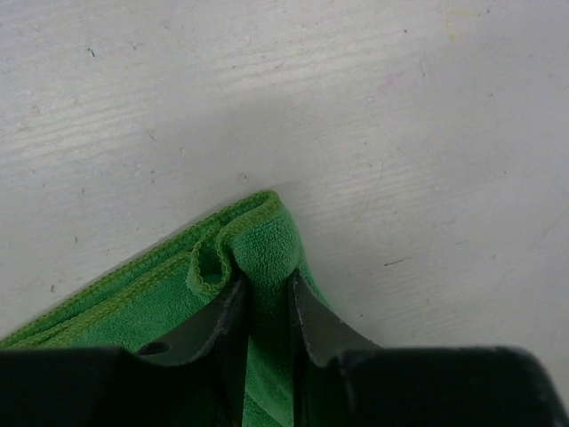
farthest of the spot at pixel <470, 294> and the spot at pixel <458, 53> = spot at pixel <470, 294>
the green towel at pixel <259, 229> depth (from camera) (millimetres) = 132
the spot at pixel <459, 100> observed depth (millimetres) = 151
the spot at pixel <204, 336> depth (from camera) (millimetres) = 79
the green towel at pixel <259, 229> / the spot at pixel <203, 132> distance (millimetres) = 49
